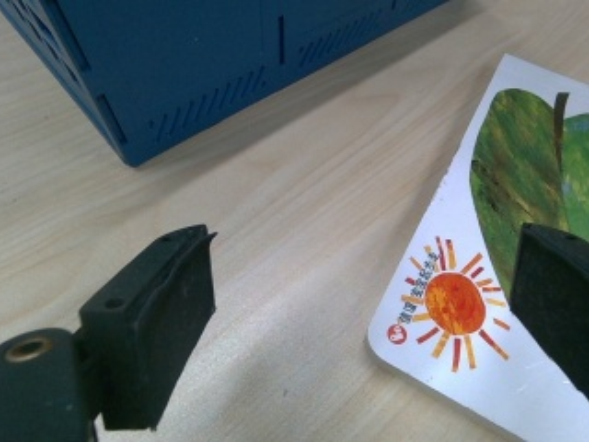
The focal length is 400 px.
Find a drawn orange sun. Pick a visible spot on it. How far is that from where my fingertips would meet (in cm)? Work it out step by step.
Where the fingertips would meet: at (360, 243), depth ~ 11.2 cm
Drawn orange sun: at (450, 291), depth ~ 14.7 cm
Ahead = object depth - fingertip depth = 14.7 - 11.2 = 3.5 cm
Right of the fingertips ~ 3.7 cm
Down from the fingertips ~ 2.0 cm
Total distance = sqrt(ahead**2 + right**2 + down**2) = sqrt(3.5**2 + 3.7**2 + 2.0**2) = 5.5 cm
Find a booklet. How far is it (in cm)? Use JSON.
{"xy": [575, 161], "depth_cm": 18.1}
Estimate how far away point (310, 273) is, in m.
0.158
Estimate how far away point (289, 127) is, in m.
0.196
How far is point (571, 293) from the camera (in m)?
0.076
